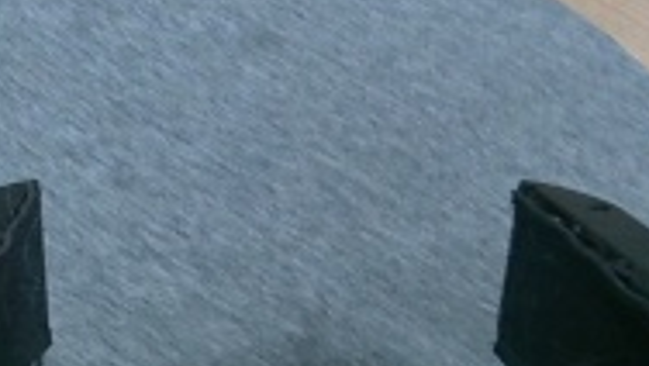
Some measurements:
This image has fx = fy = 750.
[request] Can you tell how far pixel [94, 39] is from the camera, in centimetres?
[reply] 15.8 cm
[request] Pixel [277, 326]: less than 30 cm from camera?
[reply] Yes
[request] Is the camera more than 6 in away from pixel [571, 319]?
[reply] No
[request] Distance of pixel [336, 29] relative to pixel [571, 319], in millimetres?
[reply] 105 mm
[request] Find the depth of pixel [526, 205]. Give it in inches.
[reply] 3.7 in
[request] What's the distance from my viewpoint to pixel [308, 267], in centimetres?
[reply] 14.4 cm
